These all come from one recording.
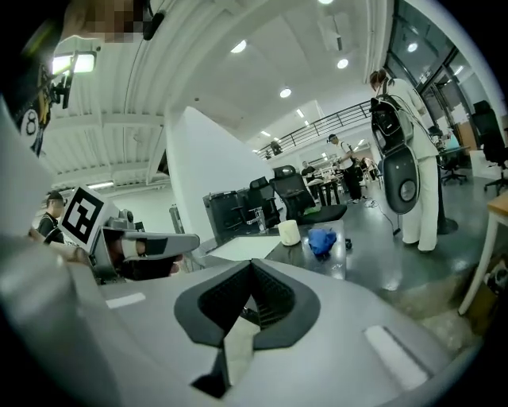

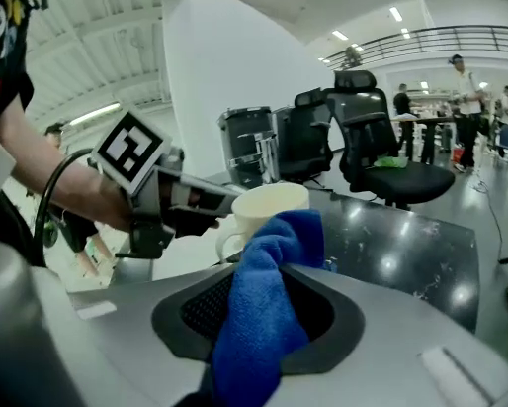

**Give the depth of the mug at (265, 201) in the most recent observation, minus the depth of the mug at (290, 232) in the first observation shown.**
-12.4in.

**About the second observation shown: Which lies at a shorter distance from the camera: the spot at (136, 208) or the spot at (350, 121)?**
The spot at (136, 208).

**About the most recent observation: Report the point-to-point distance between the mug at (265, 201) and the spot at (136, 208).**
5.3in.

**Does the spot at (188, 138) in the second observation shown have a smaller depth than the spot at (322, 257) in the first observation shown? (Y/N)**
N.

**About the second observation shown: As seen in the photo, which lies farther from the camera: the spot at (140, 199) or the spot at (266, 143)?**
The spot at (266, 143).

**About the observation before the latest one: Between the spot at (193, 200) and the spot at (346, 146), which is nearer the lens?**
The spot at (193, 200).

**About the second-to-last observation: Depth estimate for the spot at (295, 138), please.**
223.3in.

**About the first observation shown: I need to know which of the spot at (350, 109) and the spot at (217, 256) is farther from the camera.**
The spot at (350, 109).

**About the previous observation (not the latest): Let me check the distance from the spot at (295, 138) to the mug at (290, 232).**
259.0in.

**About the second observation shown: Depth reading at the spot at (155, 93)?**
114.5in.

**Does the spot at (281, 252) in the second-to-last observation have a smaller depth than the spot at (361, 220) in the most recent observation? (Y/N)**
N.

